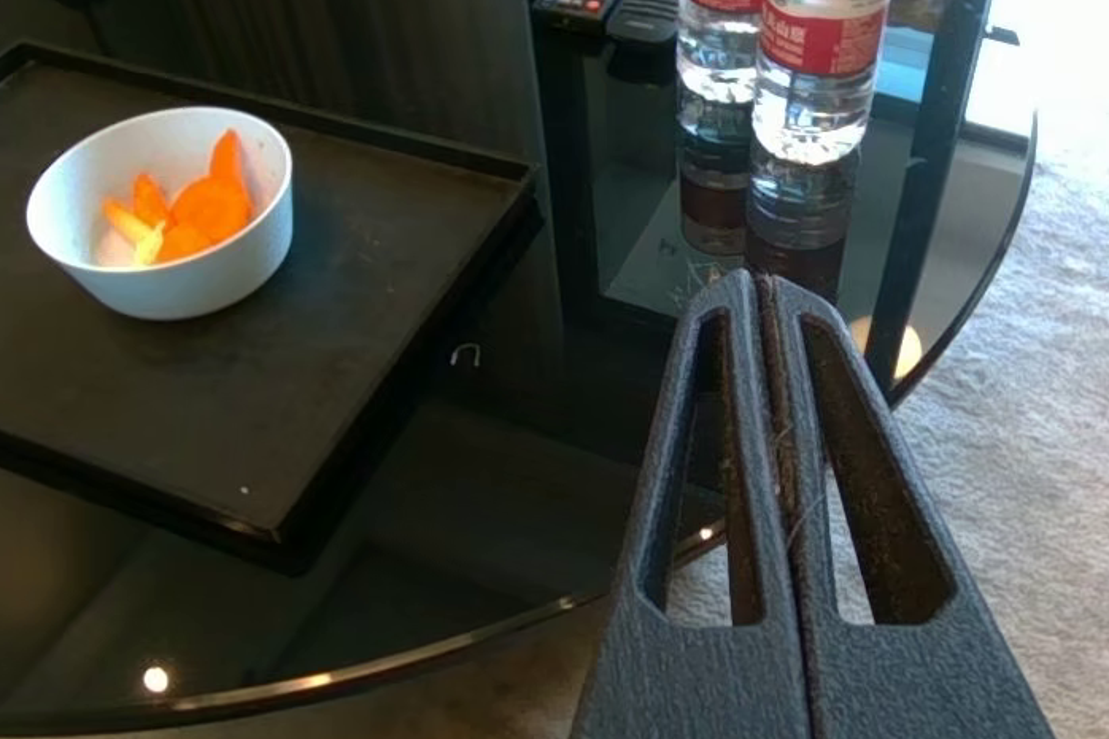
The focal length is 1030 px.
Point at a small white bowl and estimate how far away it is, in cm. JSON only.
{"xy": [161, 143], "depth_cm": 53.3}
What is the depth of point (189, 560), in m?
0.42
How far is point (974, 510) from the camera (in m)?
0.96
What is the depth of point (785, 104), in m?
0.55
